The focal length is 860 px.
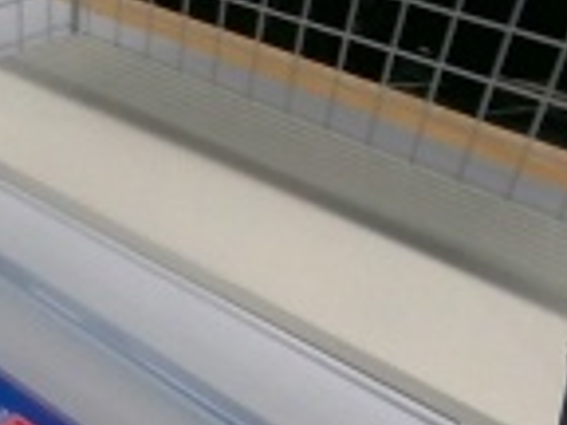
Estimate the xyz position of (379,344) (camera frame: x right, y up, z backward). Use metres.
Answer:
(0.035, -0.051, -0.336)

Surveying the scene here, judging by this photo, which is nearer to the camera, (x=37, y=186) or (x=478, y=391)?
(x=478, y=391)

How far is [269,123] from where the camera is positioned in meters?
0.48

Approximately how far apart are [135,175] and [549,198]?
0.688ft

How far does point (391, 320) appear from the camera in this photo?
0.35m

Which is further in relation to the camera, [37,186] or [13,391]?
[37,186]

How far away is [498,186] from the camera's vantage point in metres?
0.46

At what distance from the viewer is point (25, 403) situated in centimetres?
19.6

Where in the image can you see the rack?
[482,49]

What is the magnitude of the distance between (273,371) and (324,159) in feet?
0.52

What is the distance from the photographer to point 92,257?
1.212ft

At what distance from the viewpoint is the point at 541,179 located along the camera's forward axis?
481 mm

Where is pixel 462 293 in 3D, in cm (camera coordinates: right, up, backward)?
(7.3, -3.4, -37.5)

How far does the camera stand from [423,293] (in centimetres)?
37.0

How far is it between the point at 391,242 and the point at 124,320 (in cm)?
13.1

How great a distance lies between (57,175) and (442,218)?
18.4cm

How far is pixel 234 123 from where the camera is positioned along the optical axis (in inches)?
18.76
